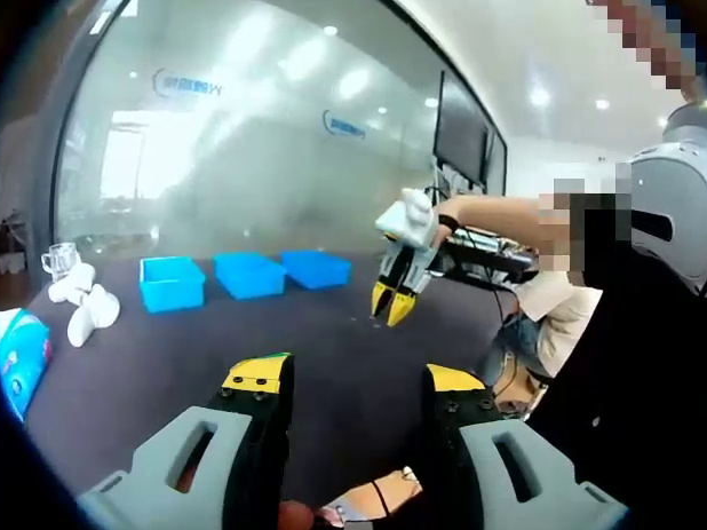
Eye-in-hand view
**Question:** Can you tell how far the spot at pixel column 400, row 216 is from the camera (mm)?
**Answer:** around 327 mm

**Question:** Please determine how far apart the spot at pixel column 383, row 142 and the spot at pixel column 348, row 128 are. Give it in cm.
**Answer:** around 24.1 cm

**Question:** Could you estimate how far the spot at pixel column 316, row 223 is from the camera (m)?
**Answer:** around 0.932 m

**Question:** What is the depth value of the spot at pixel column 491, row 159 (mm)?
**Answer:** around 1141 mm

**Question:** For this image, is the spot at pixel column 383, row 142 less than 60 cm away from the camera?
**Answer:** no

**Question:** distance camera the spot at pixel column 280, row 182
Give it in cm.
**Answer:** around 77.9 cm

